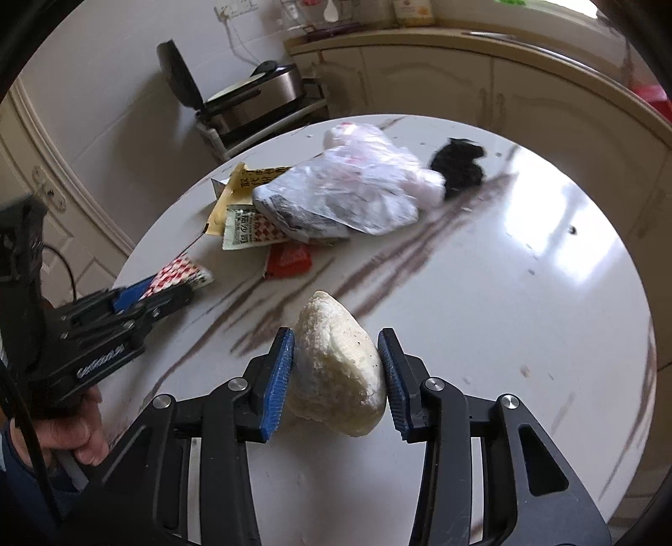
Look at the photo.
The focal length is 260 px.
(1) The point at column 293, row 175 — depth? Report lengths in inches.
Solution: 5.9
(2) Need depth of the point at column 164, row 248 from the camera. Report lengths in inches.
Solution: 10.3
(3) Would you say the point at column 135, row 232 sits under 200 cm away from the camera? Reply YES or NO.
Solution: YES
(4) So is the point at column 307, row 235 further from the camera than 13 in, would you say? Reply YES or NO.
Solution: NO
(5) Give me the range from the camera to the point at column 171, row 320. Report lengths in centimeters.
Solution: 19.3
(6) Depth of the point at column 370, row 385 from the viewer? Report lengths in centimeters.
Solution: 9.1
